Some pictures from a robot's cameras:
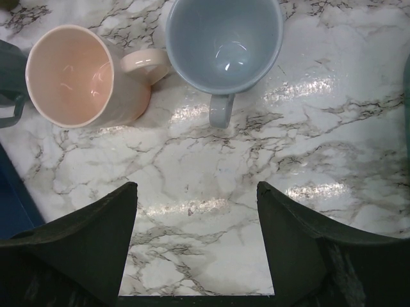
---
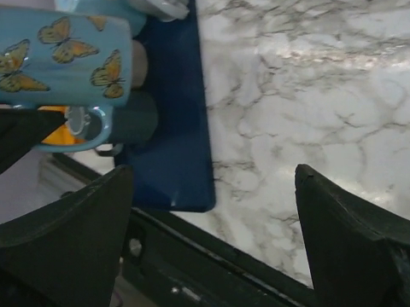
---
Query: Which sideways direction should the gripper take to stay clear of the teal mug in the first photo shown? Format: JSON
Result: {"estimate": "right"}
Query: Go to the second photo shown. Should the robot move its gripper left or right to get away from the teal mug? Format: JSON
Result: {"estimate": "right"}
